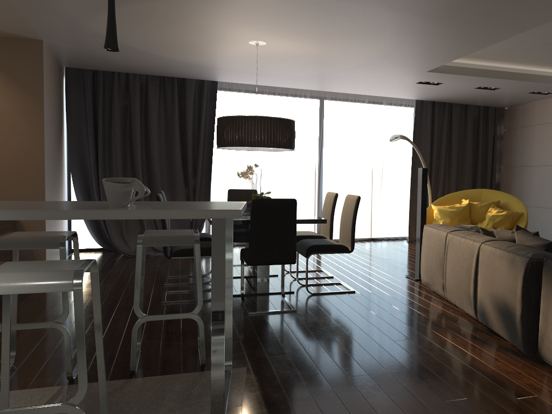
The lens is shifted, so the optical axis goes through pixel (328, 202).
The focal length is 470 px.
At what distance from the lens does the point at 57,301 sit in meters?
4.19

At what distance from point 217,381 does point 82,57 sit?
16.1 ft

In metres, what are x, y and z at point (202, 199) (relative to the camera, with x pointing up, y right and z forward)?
(0.05, -1.92, 7.27)

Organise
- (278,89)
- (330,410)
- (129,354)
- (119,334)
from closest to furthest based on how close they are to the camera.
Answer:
1. (330,410)
2. (129,354)
3. (119,334)
4. (278,89)

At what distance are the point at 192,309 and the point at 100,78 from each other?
409cm

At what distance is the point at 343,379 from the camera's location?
271 centimetres

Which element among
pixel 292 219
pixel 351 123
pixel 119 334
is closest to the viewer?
pixel 119 334

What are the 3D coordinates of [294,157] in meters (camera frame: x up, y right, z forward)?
(0.76, -0.57, 7.94)

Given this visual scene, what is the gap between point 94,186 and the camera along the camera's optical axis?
659 centimetres

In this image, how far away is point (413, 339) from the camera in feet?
11.2

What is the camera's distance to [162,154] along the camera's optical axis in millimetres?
6972

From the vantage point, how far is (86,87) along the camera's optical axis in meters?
6.46

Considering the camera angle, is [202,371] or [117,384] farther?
[202,371]

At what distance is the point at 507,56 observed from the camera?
19.4 ft

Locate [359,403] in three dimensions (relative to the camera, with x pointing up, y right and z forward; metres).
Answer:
(-1.03, 0.16, 2.43)

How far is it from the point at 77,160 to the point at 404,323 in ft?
17.0

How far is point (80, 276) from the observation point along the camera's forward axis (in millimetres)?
1695

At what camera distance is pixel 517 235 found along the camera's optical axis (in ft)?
12.1

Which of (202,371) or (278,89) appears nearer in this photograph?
(202,371)

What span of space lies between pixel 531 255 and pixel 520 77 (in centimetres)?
414

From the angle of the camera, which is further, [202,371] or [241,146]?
[241,146]

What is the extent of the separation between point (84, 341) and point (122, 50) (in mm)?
4419

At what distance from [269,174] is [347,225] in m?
3.24
